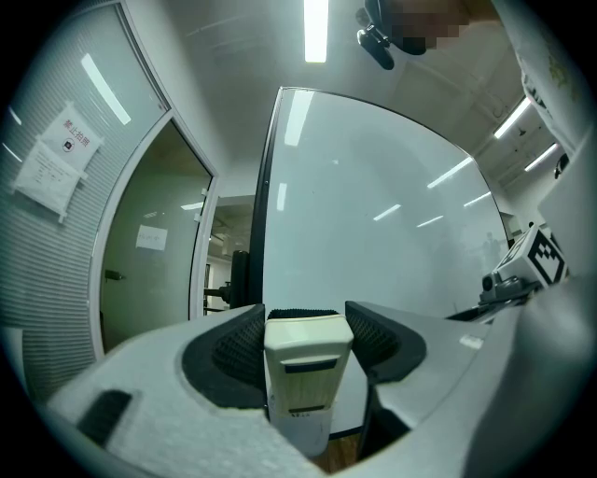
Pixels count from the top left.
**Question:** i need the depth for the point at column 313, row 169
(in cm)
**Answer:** Approximately 23.6 cm.

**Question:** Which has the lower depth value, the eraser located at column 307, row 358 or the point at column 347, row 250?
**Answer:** The eraser located at column 307, row 358.

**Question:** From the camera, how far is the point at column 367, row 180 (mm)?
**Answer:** Approximately 243 mm.

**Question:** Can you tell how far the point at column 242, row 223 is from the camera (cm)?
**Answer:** Approximately 305.5 cm.

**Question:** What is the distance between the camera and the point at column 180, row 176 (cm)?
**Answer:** Approximately 100.7 cm.

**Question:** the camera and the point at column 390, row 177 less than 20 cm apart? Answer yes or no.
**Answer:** No.

